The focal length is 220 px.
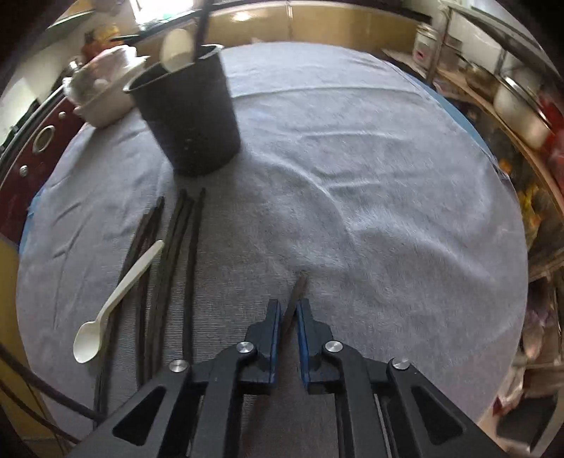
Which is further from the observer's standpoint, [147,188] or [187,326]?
[147,188]

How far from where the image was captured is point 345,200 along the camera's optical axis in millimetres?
157

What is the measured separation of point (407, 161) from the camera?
17.2 cm

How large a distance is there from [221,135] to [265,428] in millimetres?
217

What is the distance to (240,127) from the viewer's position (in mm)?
203

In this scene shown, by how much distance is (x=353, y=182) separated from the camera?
0.537ft

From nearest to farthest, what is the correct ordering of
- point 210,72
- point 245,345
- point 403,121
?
point 245,345
point 210,72
point 403,121

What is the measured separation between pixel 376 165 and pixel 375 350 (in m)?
0.150

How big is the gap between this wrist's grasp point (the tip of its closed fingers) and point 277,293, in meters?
0.012

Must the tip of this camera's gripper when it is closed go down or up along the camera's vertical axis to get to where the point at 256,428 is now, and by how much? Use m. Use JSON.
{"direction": "down", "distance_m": 0.077}

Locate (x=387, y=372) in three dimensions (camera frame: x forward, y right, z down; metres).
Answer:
(0.065, 0.038, 0.046)

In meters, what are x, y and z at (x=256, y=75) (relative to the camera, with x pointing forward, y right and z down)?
(0.265, -0.047, -0.281)

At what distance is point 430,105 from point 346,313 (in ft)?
1.078

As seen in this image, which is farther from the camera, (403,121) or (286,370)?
(403,121)

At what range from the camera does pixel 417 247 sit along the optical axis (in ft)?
0.454

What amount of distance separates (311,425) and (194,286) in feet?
0.395

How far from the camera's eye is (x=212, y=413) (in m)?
0.046

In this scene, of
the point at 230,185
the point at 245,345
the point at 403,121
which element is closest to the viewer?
the point at 245,345

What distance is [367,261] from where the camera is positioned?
0.138 metres

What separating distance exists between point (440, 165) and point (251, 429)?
0.280 meters

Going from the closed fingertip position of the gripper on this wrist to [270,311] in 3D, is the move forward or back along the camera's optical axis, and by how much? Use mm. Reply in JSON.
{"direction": "back", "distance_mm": 23}

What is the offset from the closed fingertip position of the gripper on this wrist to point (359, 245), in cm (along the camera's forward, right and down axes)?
(1.3, 4.9, -3.9)

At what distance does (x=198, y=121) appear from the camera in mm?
131

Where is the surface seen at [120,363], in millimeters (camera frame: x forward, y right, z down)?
(117, -132, 92)

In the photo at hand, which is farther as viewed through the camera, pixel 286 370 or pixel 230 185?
pixel 230 185

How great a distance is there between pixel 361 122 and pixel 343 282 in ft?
0.579

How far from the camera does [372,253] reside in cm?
14.0
